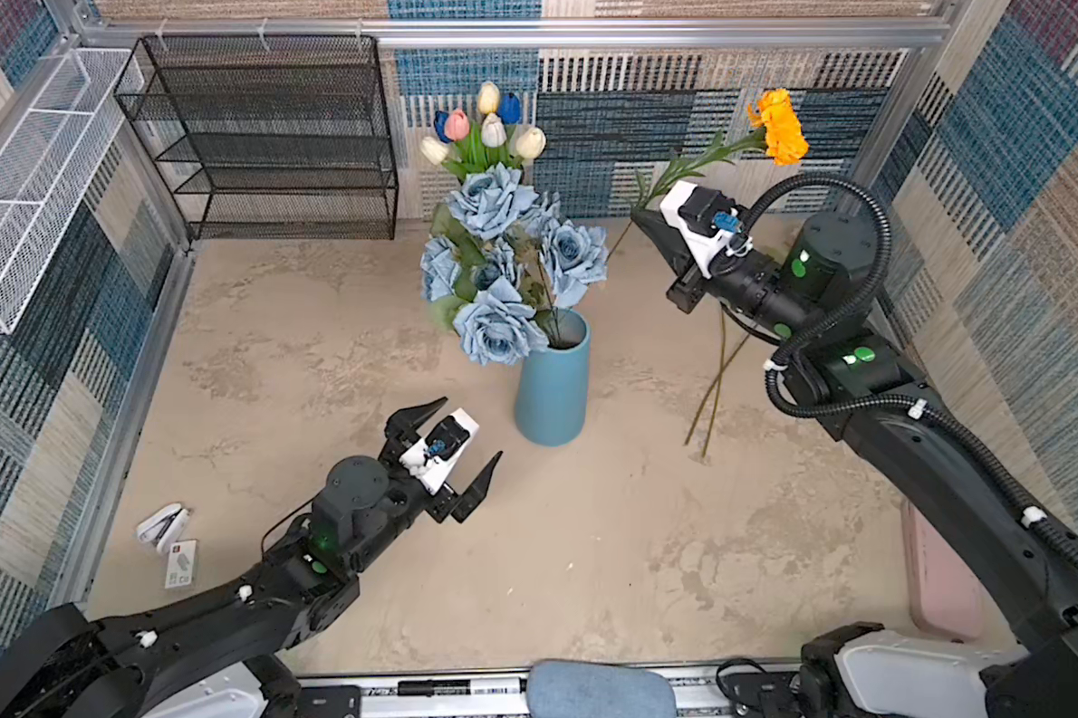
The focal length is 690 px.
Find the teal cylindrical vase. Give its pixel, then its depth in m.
(553, 383), 0.837 m
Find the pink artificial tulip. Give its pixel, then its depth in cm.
(457, 127), 93.2 cm
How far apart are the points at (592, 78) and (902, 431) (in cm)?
72.6
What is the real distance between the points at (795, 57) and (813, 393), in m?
0.694
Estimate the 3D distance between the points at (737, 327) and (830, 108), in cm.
62.4
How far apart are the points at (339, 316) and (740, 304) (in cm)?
67.0
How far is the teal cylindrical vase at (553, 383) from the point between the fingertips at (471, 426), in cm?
11.3
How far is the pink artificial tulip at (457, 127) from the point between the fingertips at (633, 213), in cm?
33.3
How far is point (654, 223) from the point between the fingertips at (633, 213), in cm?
3.6
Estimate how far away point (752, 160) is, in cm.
121.2
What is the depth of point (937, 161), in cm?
102.6
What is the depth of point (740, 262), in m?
0.607
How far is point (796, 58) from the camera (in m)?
1.052
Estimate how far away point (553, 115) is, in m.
1.119
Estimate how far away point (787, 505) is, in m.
0.911
